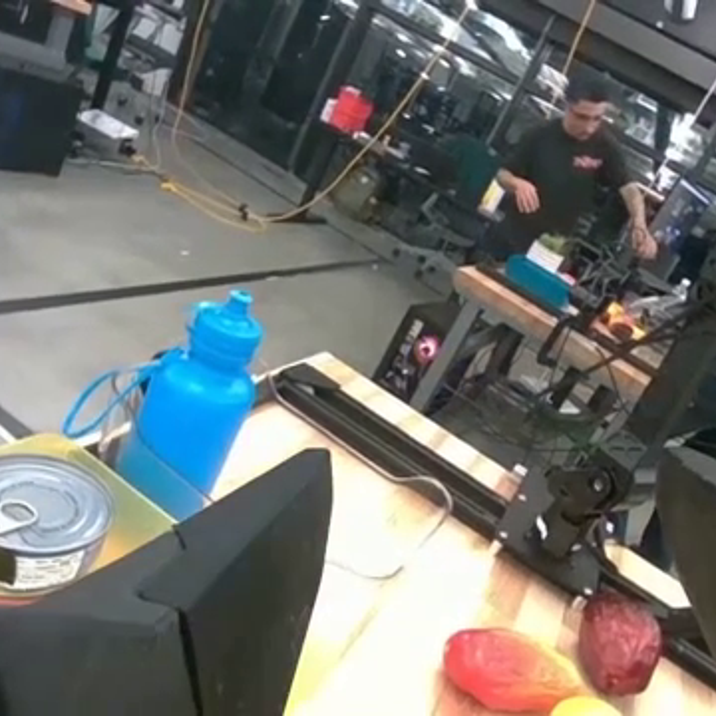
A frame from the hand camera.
**Gust hitting the red fruit at <506, 669> on its outward-facing side: would it move left or right in the photo?
[A] right
[B] left**
[B] left

**To tow the red fruit at <506, 669> toward the nearer side edge of the picture, do you pull it left?
[A] yes
[B] no**
[B] no

